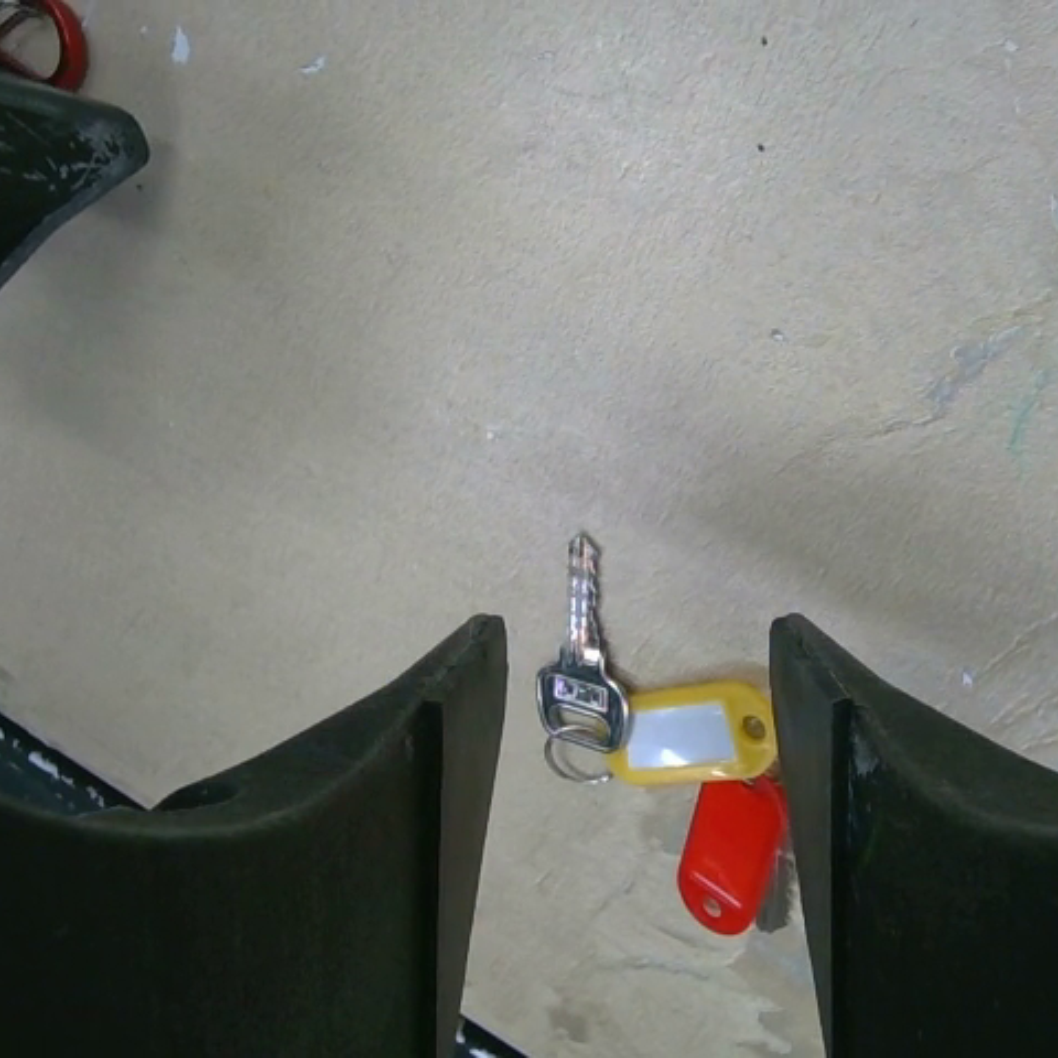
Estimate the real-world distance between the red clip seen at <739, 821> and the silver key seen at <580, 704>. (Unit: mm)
46 mm or so.

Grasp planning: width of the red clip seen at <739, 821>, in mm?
About 21 mm, judging by the image.

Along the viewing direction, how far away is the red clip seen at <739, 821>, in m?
The depth is 0.199 m.

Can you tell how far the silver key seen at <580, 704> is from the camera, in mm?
Around 208 mm.

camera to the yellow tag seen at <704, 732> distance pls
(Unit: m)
Roughly 0.195 m.

